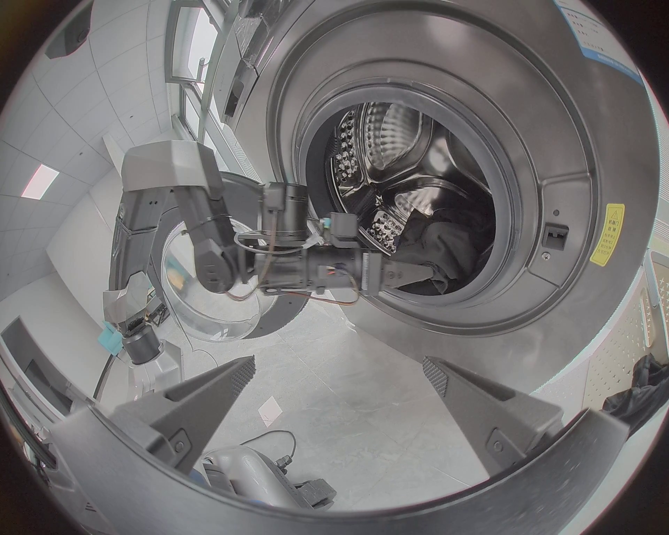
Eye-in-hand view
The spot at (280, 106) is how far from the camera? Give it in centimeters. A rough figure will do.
approximately 19 centimeters
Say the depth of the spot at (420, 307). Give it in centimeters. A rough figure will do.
approximately 30 centimeters
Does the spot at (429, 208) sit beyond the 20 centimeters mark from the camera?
yes
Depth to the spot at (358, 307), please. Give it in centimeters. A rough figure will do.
approximately 50 centimeters
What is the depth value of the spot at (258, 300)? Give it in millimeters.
approximately 325 millimeters
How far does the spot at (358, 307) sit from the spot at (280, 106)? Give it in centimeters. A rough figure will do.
approximately 48 centimeters
